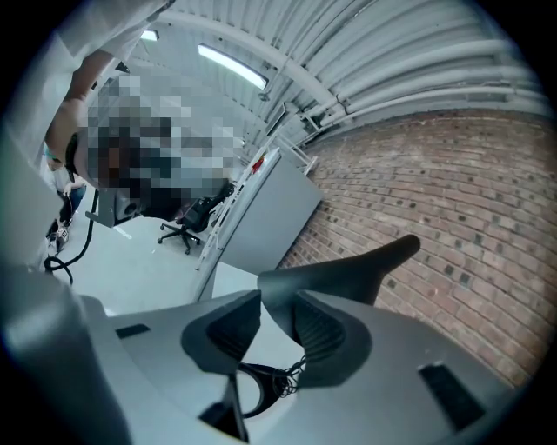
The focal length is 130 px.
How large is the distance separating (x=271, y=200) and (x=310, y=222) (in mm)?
429

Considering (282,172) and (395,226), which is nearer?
(395,226)

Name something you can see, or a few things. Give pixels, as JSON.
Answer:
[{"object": "cable", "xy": [271, 381]}]

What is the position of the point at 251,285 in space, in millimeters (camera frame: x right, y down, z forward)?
(-148, 331, 638)

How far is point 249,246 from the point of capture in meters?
0.984

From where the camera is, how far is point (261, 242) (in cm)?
101.2

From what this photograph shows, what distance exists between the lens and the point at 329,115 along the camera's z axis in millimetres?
1367

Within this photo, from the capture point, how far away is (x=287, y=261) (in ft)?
3.775

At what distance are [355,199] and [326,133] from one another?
4.806 ft

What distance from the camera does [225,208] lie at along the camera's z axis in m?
1.351

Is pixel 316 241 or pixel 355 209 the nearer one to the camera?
pixel 355 209

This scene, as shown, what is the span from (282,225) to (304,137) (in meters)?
1.844

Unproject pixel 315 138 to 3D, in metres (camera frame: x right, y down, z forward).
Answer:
(0.612, -1.422, 1.969)

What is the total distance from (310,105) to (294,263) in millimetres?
2284

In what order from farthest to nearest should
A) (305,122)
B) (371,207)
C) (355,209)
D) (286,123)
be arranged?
(286,123)
(305,122)
(355,209)
(371,207)

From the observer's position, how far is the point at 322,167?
142.9cm

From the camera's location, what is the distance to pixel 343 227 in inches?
33.47

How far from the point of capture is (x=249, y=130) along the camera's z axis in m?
3.402
